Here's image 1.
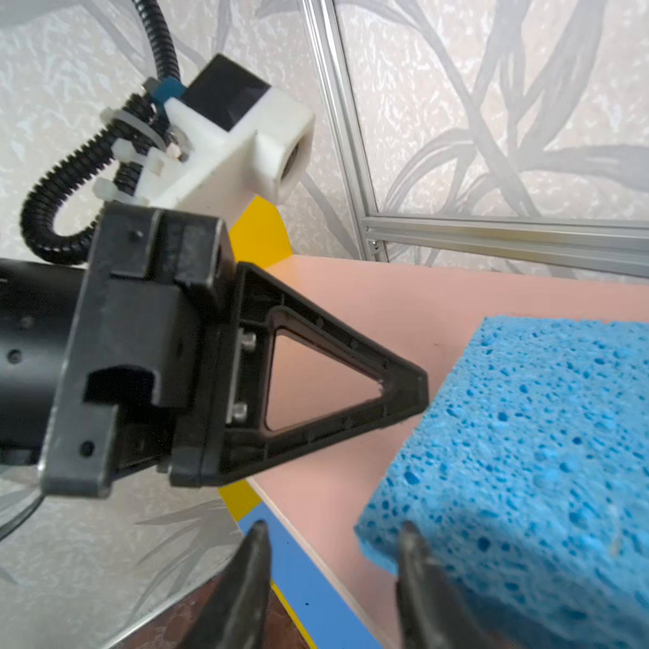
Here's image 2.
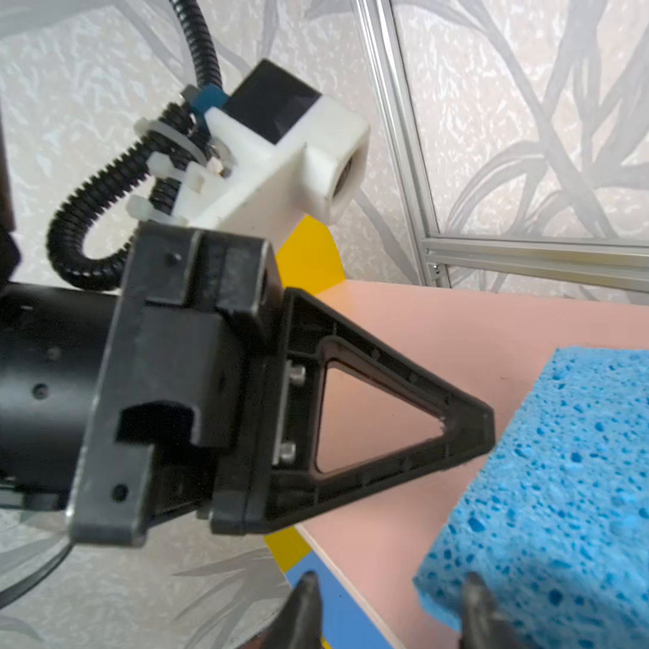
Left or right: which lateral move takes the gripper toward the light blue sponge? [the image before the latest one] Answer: right
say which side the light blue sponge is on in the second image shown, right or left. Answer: right
